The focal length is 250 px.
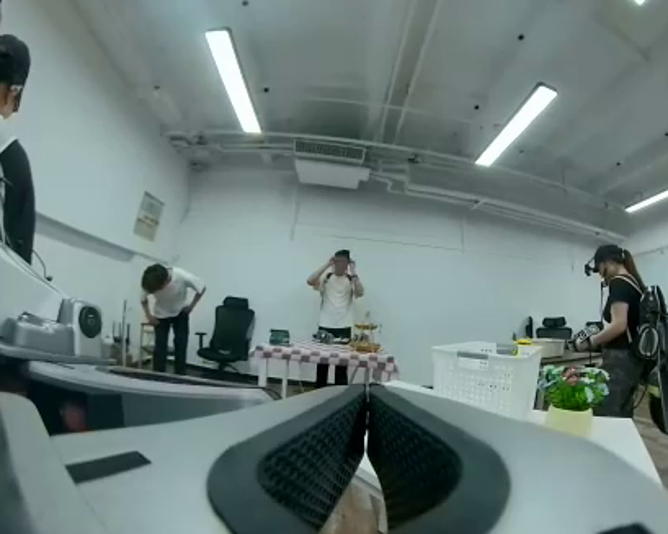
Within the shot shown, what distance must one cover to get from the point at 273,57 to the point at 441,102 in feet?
6.72

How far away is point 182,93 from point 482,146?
4227 millimetres

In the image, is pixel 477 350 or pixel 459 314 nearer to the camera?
pixel 477 350

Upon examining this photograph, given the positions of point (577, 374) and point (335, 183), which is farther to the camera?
point (335, 183)

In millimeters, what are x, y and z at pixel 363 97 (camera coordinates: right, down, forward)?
(299, -2002, 2539)

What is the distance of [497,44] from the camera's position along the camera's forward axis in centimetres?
160.7

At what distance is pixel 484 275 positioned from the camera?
11.289 feet

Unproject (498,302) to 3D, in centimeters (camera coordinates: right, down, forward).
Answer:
(258.8, 59.0, 336.0)

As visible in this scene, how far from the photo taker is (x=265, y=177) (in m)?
3.70

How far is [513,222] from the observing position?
11.796 feet

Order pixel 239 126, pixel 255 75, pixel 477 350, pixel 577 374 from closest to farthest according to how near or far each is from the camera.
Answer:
pixel 577 374 < pixel 477 350 < pixel 255 75 < pixel 239 126

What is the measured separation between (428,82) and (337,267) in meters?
2.44

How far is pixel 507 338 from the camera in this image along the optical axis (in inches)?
128.43

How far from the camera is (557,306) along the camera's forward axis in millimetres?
3310

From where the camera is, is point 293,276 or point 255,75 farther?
point 293,276

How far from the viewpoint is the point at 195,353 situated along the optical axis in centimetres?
321.9

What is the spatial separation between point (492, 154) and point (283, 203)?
9.400 feet

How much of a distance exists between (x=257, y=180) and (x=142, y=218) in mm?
1707

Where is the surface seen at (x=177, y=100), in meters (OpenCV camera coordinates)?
(-2.037, -2.055, 2.539)

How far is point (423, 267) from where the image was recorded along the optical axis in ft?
11.41

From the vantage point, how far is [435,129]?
304.9 cm

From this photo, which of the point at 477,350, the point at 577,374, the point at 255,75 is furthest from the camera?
the point at 255,75

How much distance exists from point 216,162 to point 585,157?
240.99 inches
